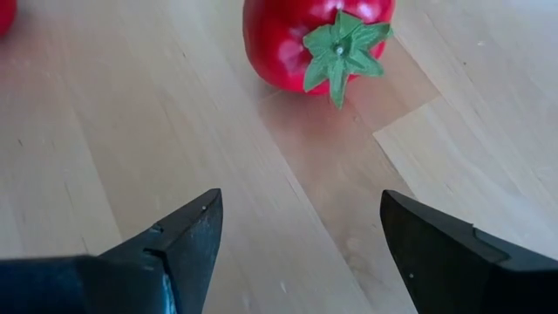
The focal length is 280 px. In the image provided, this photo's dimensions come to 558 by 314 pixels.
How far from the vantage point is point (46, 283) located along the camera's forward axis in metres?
0.04

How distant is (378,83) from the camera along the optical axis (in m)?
0.16

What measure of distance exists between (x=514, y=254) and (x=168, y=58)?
18.3 centimetres

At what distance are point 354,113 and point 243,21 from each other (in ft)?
0.24

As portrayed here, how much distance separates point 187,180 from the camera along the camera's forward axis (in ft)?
0.50

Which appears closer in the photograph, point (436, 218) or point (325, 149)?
point (436, 218)

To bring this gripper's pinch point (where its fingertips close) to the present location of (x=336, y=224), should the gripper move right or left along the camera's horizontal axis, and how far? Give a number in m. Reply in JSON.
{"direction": "right", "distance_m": 0.018}

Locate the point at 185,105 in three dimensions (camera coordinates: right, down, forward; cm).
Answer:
(-5.4, -3.0, 16.4)

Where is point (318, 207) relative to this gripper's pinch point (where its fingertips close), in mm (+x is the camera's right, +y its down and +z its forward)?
(9, 6, 35)

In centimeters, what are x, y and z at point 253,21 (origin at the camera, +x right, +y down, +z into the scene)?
(-1.2, -6.1, 12.7)

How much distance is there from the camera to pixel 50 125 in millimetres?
165

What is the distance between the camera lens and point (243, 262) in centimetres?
13.8

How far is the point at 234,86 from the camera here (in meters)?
0.17

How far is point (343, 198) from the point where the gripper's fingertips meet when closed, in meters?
0.04

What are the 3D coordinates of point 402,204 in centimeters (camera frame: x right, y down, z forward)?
(4.1, 1.5, 9.4)

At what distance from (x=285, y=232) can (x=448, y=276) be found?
0.261ft

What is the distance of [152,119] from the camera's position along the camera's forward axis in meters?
0.16

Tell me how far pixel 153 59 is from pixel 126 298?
0.530ft

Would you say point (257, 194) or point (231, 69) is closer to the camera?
point (257, 194)

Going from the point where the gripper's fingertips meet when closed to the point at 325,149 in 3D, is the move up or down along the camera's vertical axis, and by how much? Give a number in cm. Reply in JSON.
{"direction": "up", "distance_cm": 2.3}

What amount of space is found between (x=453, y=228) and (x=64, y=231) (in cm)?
17.5

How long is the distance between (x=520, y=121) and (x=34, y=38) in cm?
29.6

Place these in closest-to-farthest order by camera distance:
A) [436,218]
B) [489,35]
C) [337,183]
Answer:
[436,218]
[337,183]
[489,35]

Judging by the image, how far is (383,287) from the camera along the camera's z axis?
0.435 ft

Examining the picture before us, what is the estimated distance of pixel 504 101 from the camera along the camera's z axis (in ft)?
0.51

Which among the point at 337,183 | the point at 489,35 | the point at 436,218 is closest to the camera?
the point at 436,218
